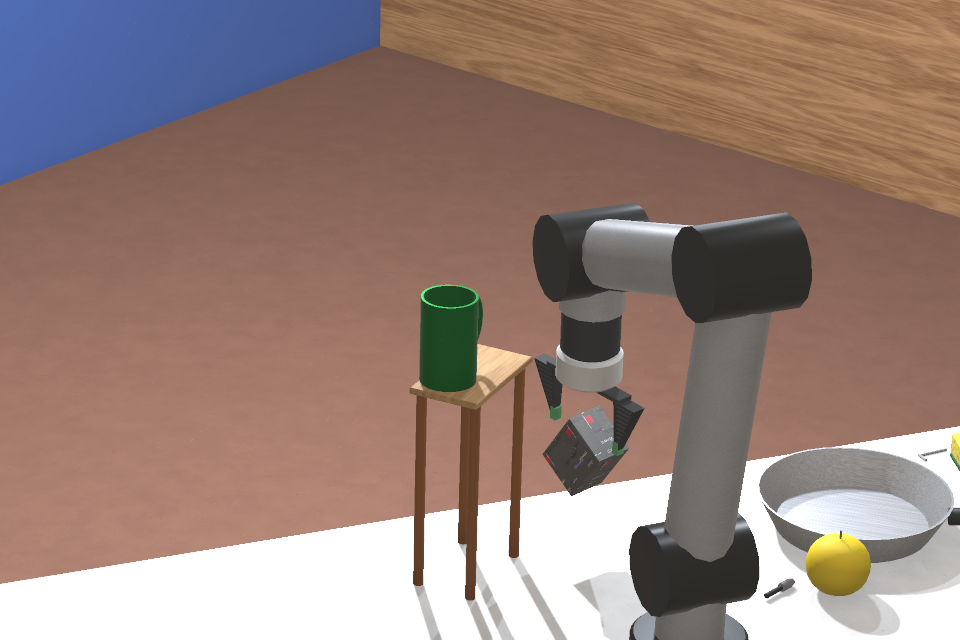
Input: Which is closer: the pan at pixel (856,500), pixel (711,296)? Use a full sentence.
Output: Depth-wise, of the pan at pixel (856,500) and pixel (711,296), the nearer is pixel (711,296).
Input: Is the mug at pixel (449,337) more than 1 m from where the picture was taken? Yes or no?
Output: Yes
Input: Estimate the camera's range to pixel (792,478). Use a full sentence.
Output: Pixel (792,478) sits 3.54 m from the camera.
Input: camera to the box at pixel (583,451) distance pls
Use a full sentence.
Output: From the viewpoint of this photo, the box at pixel (583,451) is 3.33 m away.
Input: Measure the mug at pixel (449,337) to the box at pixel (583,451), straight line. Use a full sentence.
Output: A straight line from the mug at pixel (449,337) to the box at pixel (583,451) would be 0.26 m long.
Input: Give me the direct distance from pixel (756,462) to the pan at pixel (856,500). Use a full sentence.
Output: The estimated distance from the pan at pixel (856,500) to pixel (756,462) is 0.16 m.
